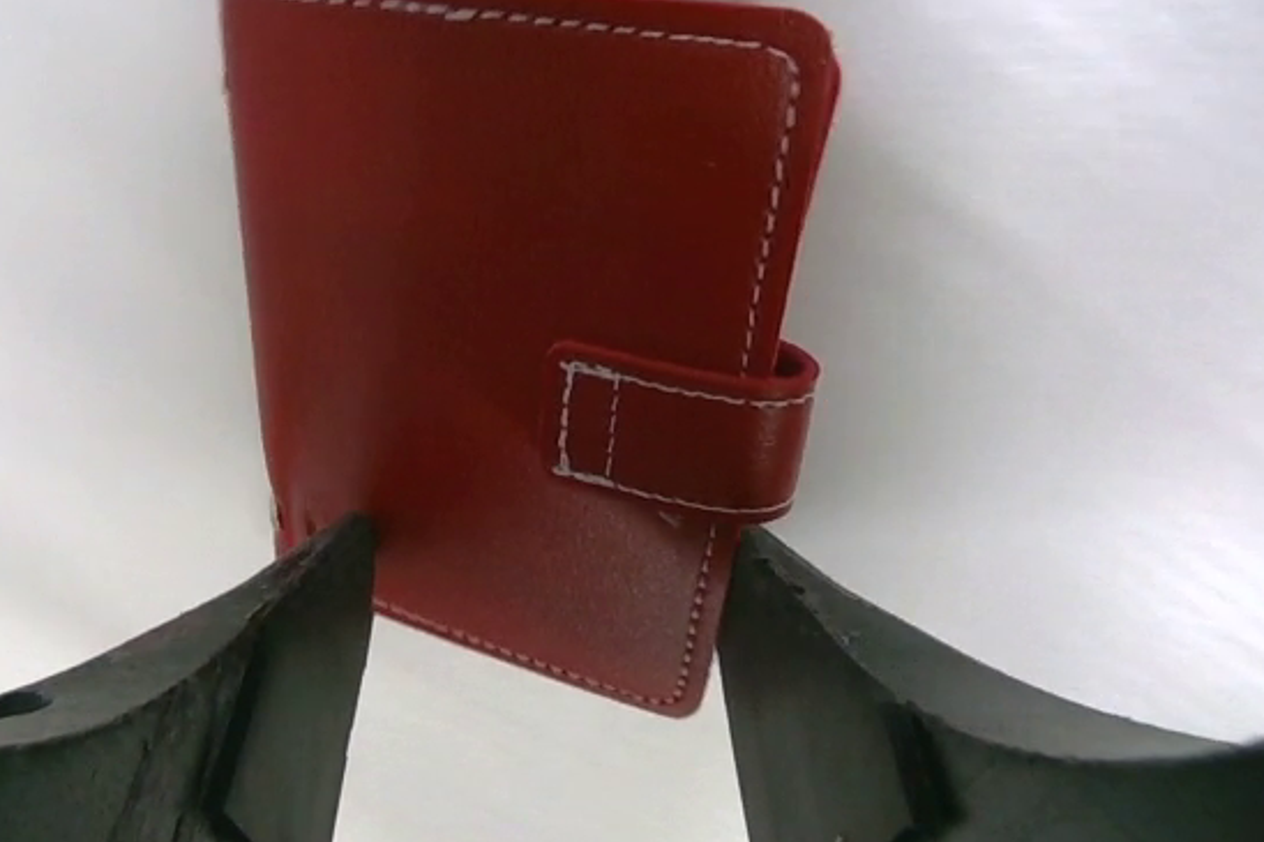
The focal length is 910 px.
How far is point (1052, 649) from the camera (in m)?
0.148
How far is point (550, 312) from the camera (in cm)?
11.7
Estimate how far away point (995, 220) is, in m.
0.117
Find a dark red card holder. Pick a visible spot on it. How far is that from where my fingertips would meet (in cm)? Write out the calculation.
Where the fingertips would meet: pixel (542, 529), depth ≈ 14.9 cm
Dark red card holder: pixel (497, 264), depth ≈ 11.7 cm
Forward = object depth − fingertip depth = 11.7 − 14.9 = -3.2 cm
Right of the fingertips ≈ -0.5 cm
Down from the fingertips ≈ -3.9 cm
Total distance = √(forward² + right² + down²) = √((-3.2)² + (-0.5)² + (-3.9)²) = 5.1 cm
